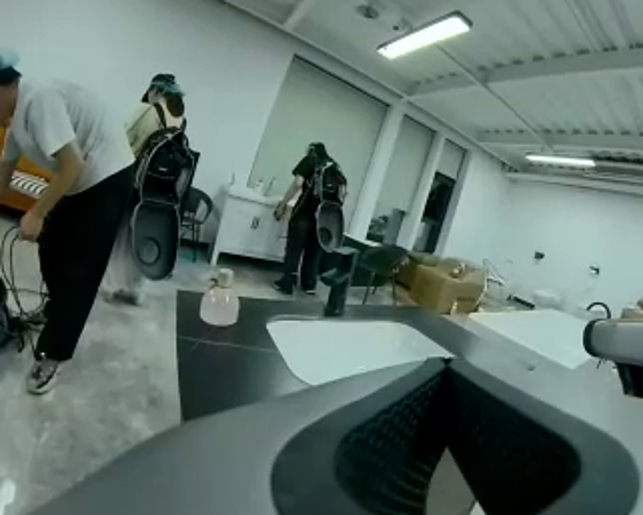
What's the range from the camera to the surface at [179, 325]? Give it in metres. No need to be exact.
0.6
Find the depth of the bottle at [221, 299]. Give it in metres. No need to be exact.
0.6
